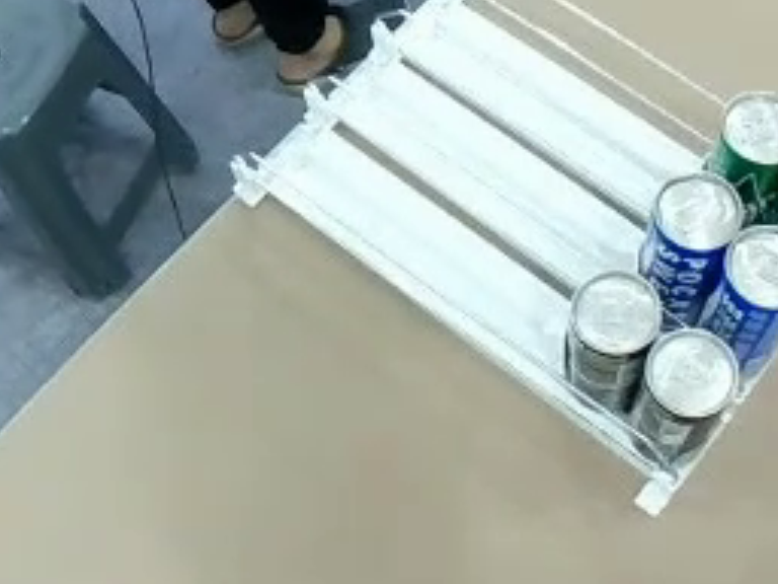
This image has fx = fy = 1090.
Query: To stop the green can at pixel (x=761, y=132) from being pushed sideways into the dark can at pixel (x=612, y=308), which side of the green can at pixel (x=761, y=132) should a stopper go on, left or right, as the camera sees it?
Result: Left.
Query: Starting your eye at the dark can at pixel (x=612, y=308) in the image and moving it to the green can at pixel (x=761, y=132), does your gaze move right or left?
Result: Right.
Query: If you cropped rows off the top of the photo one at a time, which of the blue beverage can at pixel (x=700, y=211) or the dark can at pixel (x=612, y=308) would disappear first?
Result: The blue beverage can.
